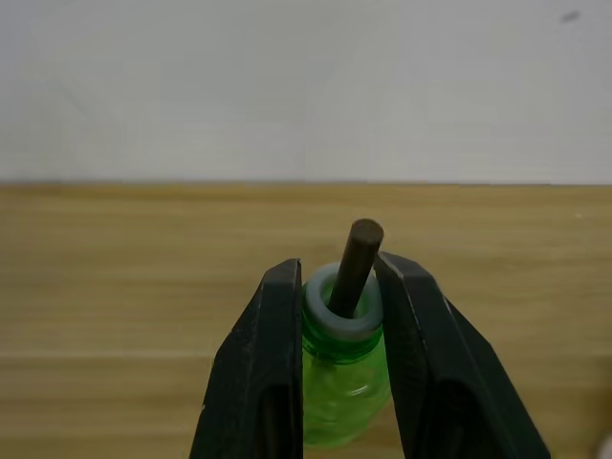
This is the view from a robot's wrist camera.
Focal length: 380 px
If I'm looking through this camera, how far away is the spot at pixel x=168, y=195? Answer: 22.0 cm.
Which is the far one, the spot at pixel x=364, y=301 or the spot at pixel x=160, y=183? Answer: The spot at pixel x=160, y=183.
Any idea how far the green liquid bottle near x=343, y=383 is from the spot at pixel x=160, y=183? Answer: 17.4 cm.
